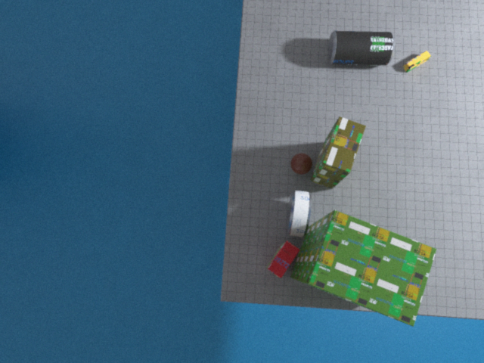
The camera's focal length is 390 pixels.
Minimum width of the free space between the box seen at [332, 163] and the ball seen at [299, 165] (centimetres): 0.7 centimetres
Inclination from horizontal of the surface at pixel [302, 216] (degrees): 14°
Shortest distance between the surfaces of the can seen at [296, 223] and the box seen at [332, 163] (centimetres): 3.3 centimetres
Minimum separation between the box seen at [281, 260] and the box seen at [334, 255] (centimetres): 1.1 centimetres
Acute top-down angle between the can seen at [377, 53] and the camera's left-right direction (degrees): 2°
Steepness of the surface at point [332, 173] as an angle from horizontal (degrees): 90°
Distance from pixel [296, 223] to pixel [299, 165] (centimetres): 12.2 centimetres
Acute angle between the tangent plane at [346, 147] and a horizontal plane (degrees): 0°
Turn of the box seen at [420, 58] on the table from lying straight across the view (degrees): 31°
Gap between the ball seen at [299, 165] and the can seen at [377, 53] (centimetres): 20.3 centimetres
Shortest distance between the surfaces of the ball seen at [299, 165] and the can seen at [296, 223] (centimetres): 4.1 centimetres
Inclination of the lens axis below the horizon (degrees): 78°
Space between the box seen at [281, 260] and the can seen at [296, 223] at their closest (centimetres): 1.7 centimetres
